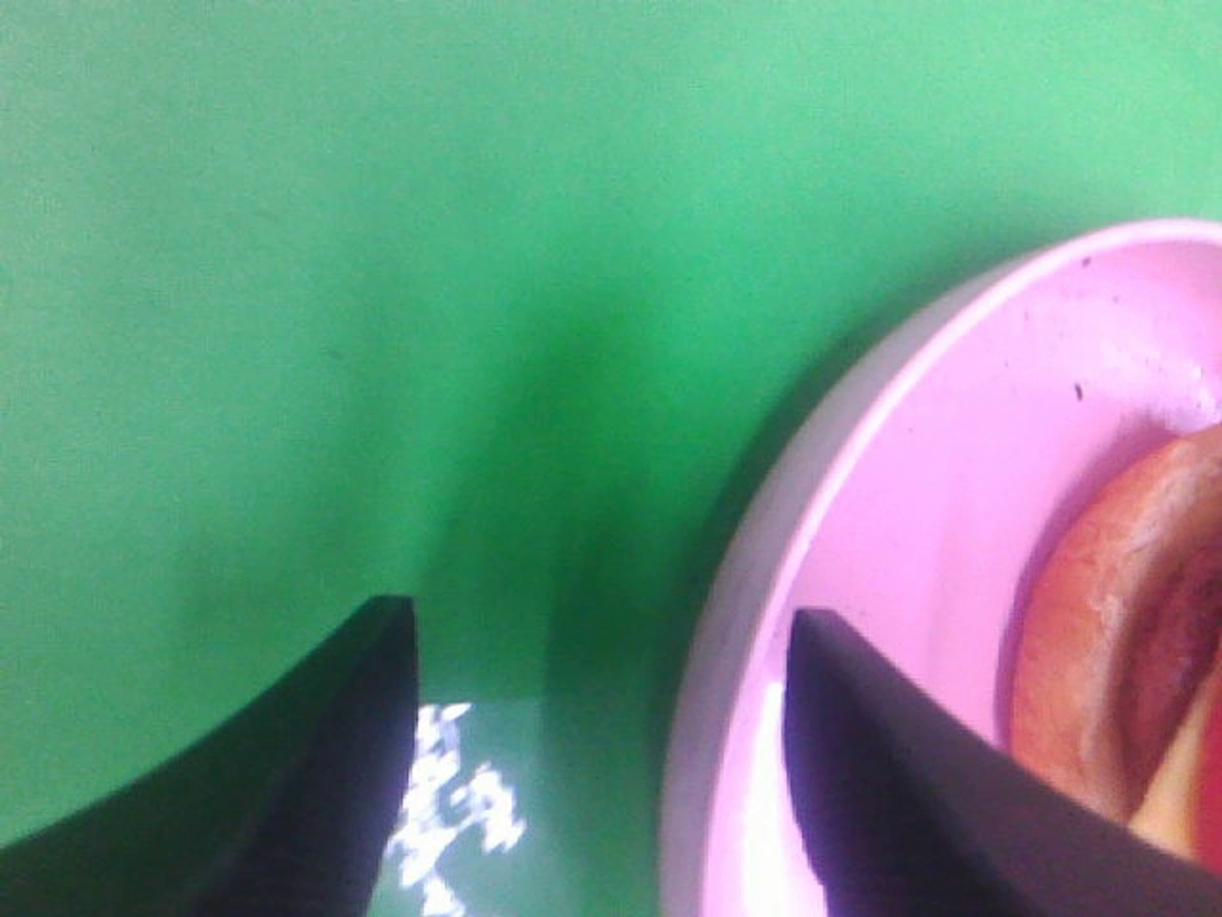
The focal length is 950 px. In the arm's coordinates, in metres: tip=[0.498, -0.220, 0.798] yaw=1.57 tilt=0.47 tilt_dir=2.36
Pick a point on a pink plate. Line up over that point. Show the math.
Pink plate: pixel (858, 572)
Going straight down, the gripper lands at: (547, 620)
Gap right in the picture ≈ 0.055 m
Gap up in the picture ≈ 0.004 m
Picture right, in the arm's axes = (cos(yaw), sin(yaw)) = (cos(1.57), sin(1.57)) = (0.001, 1.000)
Picture up, in the arm's axes = (-sin(yaw), cos(yaw)) = (-1.000, 0.001)
Move = gap right × picture right + gap up × picture up = 0.055 × (0.001, 1.000) + 0.004 × (-1.000, 0.001) = (-0.004, 0.055) m
Target = tip + move = (0.498, -0.220) + (-0.004, 0.055) = (0.494, -0.165) m
Length of the move = √((-0.004)² + 0.055²) = 0.055 m
Lined up before moving (within 0.02 m)? 0.055 ≥ 0.02, so no
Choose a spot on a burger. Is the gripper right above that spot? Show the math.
Burger: pixel (1125, 667)
Going straight down, the gripper lands at: (547, 620)
Gap right in the picture ≈ 0.104 m
Gap up in the picture ≈ -0.013 m
Picture right, in the arm's axes = (cos(yaw), sin(yaw)) = (cos(1.57), sin(1.57)) = (0.001, 1.000)
Picture up, in the arm's axes = (-sin(yaw), cos(yaw)) = (-1.000, 0.001)
Move = gap right × picture right + gap up × picture up = 0.104 × (0.001, 1.000) + (-0.013) × (-1.000, 0.001) = (0.013, 0.104) m
Target = tip + move = (0.498, -0.220) + (0.013, 0.104) = (0.511, -0.116) m
Length of the move = √(0.013² + 0.104²) = 0.105 m
Lined up (within 0.02 m)? 0.105 ≥ 0.02, so no
